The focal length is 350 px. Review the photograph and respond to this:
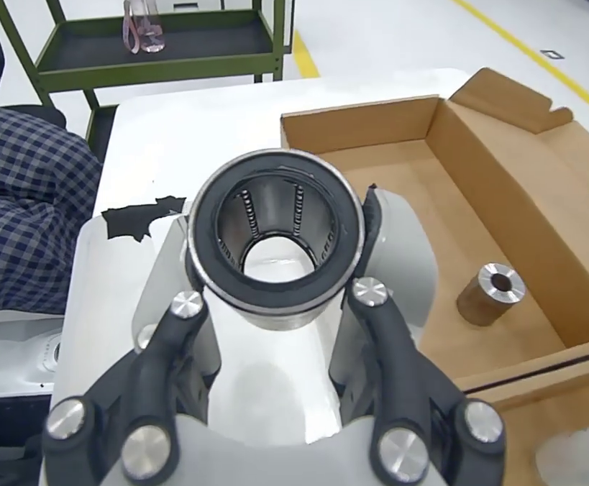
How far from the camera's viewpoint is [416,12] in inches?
88.01

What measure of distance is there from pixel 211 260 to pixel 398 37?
2.359m

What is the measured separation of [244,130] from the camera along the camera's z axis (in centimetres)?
49.0

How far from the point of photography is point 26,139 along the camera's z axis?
1.792ft

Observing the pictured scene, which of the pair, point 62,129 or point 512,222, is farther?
point 62,129

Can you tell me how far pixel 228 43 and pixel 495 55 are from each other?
1.721 meters

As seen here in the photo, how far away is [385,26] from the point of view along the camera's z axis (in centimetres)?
206.3

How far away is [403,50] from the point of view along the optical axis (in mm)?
1890

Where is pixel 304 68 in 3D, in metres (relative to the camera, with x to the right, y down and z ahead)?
(0.044, -0.907, 1.724)

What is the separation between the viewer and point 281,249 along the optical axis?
362 millimetres

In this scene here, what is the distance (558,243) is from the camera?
304 millimetres

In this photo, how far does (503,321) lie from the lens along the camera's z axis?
1.072 ft

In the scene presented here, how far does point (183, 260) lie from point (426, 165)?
410 mm

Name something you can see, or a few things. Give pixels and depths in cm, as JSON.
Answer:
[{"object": "linear bearing", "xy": [275, 291], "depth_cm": 10.2}]

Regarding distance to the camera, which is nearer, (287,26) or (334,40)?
(287,26)

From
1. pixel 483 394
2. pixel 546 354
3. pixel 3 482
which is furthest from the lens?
pixel 3 482

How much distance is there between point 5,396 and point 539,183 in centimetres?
76.2

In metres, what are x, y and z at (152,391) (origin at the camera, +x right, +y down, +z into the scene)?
(-0.029, 0.030, 0.071)
